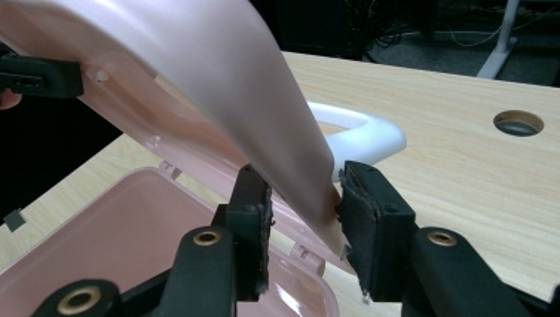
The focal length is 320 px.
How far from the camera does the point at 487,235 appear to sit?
0.297 metres

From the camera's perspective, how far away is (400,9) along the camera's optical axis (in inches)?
72.49

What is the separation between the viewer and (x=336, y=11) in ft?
5.132

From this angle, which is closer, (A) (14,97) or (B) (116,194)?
(A) (14,97)

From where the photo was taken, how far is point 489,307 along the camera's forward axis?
51mm

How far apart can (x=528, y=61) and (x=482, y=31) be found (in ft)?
1.104

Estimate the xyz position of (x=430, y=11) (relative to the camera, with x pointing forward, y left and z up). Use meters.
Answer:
(1.456, -0.672, 0.659)

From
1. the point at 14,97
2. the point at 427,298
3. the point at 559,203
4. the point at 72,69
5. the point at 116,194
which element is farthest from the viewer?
the point at 559,203

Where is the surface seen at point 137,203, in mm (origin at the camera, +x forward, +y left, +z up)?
(287, 128, -40)

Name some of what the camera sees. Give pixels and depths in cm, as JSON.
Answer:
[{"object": "lid", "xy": [210, 70], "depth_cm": 6.1}]

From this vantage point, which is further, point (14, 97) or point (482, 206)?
point (482, 206)

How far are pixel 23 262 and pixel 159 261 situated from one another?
0.382 feet

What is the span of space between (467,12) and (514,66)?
548 mm

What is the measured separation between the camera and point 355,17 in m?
1.777

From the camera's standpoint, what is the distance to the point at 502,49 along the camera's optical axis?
4.838ft

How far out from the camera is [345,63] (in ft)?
1.893

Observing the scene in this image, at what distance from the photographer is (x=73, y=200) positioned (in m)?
0.480

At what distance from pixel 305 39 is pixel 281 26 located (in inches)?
5.65
